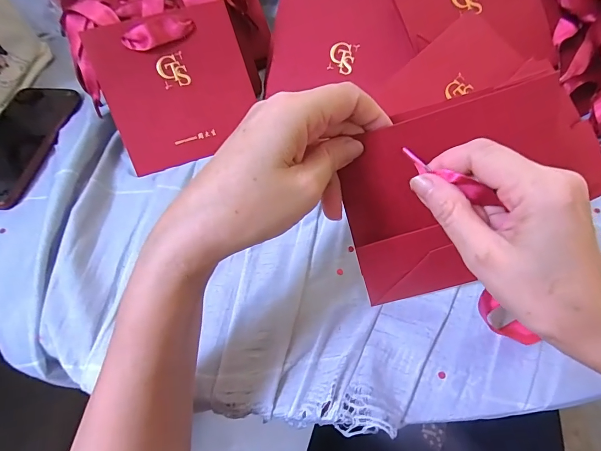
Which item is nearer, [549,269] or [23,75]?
[549,269]

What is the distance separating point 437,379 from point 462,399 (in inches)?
0.79

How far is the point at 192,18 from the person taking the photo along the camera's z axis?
0.356 metres

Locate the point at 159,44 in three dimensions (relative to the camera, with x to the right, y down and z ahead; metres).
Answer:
(-0.136, -0.174, 0.353)

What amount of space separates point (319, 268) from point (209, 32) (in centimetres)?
26.0

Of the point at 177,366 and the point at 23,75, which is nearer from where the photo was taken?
the point at 177,366

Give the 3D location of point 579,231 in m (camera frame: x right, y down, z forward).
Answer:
(0.126, 0.003, 0.151)

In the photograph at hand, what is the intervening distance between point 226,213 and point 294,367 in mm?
155

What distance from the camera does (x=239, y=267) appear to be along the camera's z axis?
0.305 metres

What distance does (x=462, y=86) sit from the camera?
297mm

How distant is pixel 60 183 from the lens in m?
0.338

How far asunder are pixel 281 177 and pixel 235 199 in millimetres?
23

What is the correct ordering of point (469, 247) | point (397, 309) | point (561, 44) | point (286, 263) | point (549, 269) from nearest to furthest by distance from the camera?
point (549, 269), point (469, 247), point (397, 309), point (286, 263), point (561, 44)

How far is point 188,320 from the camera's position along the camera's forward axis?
0.621ft

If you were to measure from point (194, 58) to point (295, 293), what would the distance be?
0.842 ft

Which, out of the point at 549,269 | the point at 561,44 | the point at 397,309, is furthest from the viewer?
the point at 561,44

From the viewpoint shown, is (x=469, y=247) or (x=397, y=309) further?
(x=397, y=309)

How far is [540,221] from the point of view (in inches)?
6.00

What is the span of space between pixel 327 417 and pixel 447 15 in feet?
1.185

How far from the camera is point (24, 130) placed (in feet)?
1.547

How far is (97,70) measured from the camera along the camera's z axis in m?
0.351

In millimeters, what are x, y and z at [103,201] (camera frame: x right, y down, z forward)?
(-188, -23, 348)

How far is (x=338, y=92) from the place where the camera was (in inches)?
6.89
